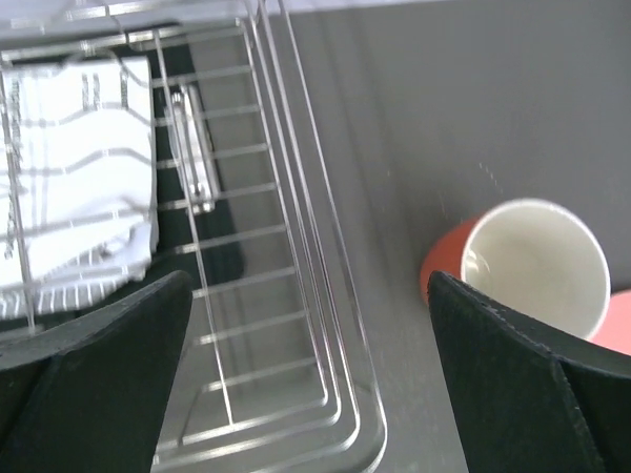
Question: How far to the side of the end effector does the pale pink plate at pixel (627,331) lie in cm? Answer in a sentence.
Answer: Lining my fingers up with the pale pink plate takes a sideways move of 23.8 centimetres right.

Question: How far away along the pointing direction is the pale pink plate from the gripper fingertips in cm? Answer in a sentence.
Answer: Moving straight along its axis, the tool tip reaches the level of the pale pink plate after 5.5 centimetres.

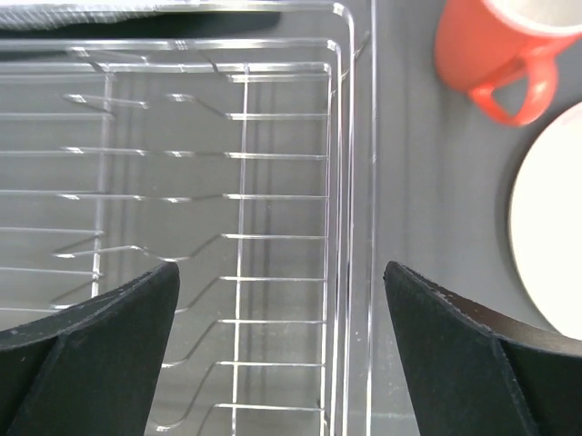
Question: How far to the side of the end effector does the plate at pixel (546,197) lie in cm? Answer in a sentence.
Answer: Lining my fingers up with the plate takes a sideways move of 19.8 centimetres right.

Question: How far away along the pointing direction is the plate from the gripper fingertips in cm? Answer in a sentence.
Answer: Moving straight along its axis, the tool tip reaches the level of the plate after 10.4 centimetres.

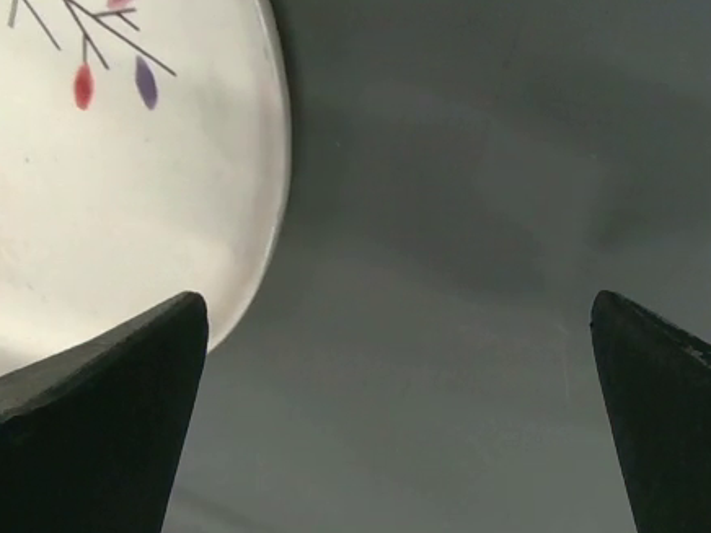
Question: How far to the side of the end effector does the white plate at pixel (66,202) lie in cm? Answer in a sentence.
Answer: Lining my fingers up with the white plate takes a sideways move of 10.6 centimetres left.

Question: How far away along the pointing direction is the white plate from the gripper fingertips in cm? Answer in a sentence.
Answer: Moving straight along its axis, the tool tip reaches the level of the white plate after 5.1 centimetres.

